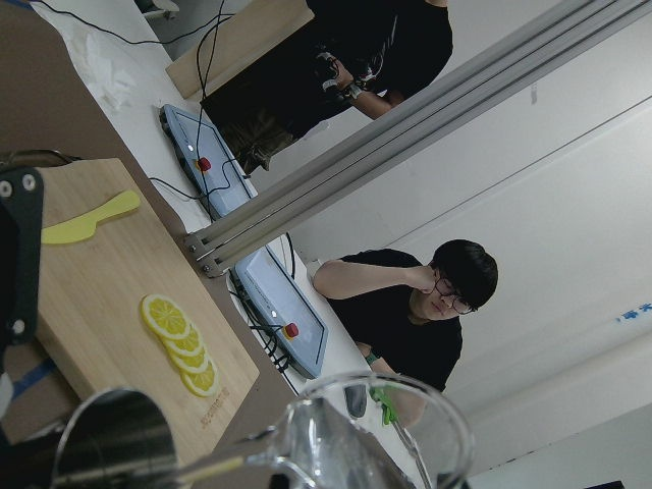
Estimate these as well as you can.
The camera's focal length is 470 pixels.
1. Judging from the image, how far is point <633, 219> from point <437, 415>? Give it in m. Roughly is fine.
It comes to 2.6 metres.
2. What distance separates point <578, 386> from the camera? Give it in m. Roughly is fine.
2.2 metres or so.
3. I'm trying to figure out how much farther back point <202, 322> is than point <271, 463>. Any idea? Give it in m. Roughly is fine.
Looks like 0.5 metres.
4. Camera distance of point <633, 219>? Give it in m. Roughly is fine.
Looks like 2.4 metres.
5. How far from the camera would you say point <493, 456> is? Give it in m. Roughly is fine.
Around 2.2 metres.
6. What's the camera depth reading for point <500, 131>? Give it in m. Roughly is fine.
Approximately 2.4 metres.
